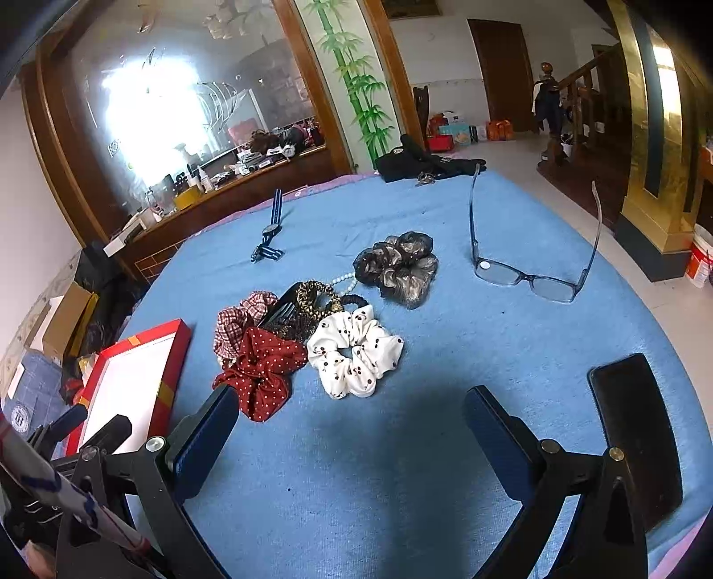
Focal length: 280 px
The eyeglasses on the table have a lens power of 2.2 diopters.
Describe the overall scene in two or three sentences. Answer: A table covered in blue cloth holds a cluster of scrunchies, a pair of eyeglasses, a dark phone-like object and a few other small items. Two dark gripper fingers reach in from the bottom of the view. Behind the table are a large wood-framed mirror, a panel with a green bamboo design and a wooden staircase.
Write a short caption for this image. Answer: Scrunchies and accessories on a blue table
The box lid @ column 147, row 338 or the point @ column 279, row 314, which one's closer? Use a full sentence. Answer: Of the two, the point @ column 279, row 314 and the box lid @ column 147, row 338, the one nearest the camera is the point @ column 279, row 314.
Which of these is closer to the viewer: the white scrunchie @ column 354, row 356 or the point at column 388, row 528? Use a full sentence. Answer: Comparing how far the white scrunchie @ column 354, row 356 and the point at column 388, row 528 are from the camera, the nearer is the point at column 388, row 528.
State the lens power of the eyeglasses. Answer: 2.2 diopters
